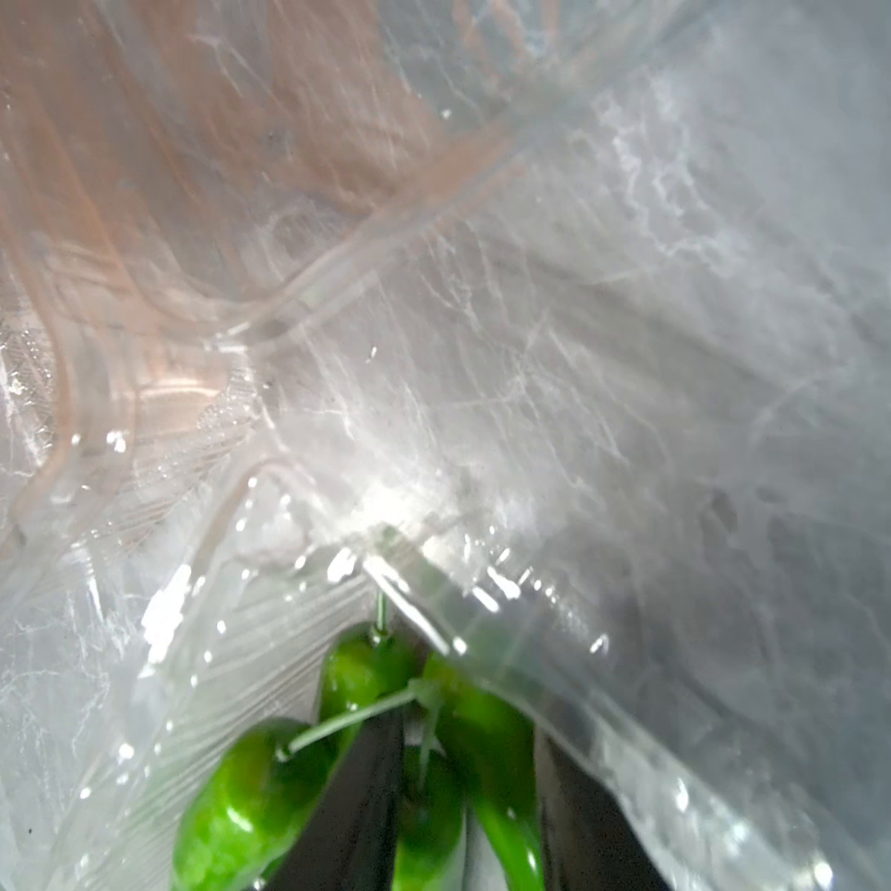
by how far is the small green pepper at <246, 818> above or below the gripper axis in the wrist cam image
Reply in plain English. Go 2.5 cm down.
how far sideways is the small green pepper at <246, 818> from the tool tip
Reply in plain English. Just about 4.6 cm to the left.
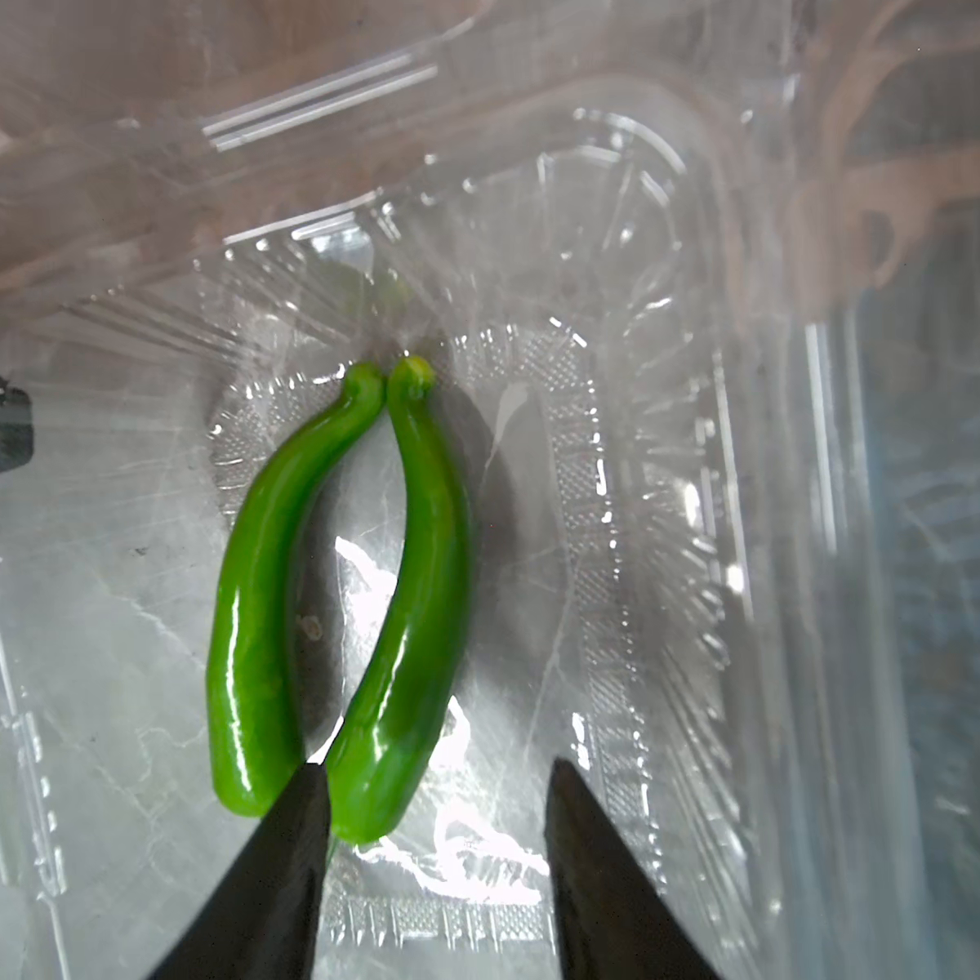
how far sideways is the small green pepper at <251, 706> from the tool tip
Reply in plain English. Just about 4.3 cm to the left.
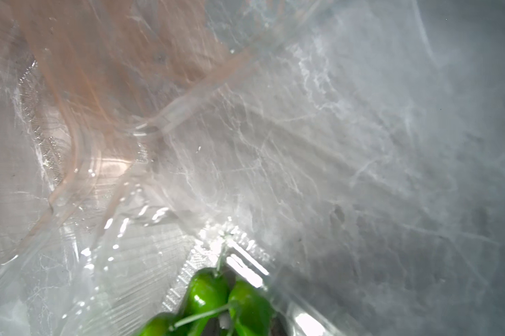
how far sideways is the small green pepper at <251, 311> from the tool tip
Reply in plain English. Just about 0.3 cm to the right.
